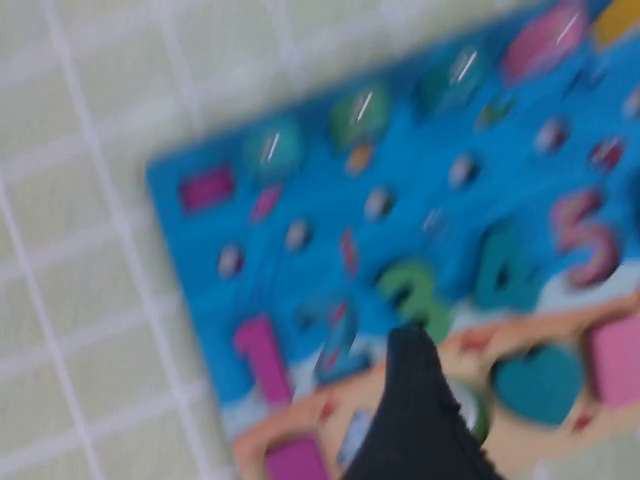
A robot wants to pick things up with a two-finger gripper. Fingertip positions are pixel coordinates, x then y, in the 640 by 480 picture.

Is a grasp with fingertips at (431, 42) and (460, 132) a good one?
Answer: Yes

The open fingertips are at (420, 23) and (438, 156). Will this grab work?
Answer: Yes

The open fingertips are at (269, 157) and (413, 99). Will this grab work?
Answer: No

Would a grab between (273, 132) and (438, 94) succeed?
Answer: No

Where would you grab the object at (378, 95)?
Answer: [[341, 77], [370, 169]]

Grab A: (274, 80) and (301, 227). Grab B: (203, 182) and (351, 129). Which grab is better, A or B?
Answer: A

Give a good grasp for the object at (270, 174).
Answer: [[259, 110], [289, 203]]

